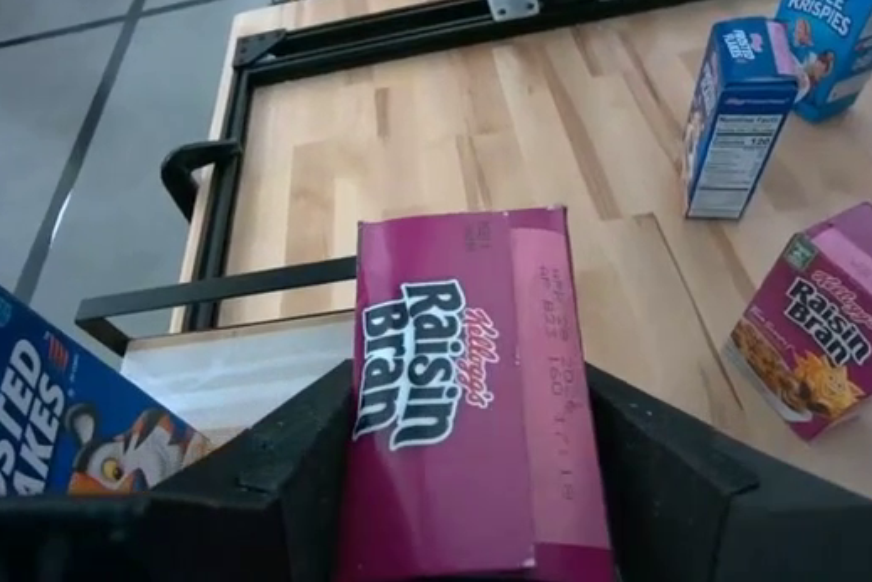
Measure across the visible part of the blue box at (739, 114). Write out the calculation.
Actual span ≈ 13.5 cm
Edges: (710, 217), (766, 19)
Span in the image = sqrt((766 - 710)^2 + (217 - 19)^2) = 206 px
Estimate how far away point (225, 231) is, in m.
0.491
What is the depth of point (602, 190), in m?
0.457
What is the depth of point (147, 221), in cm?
181.8
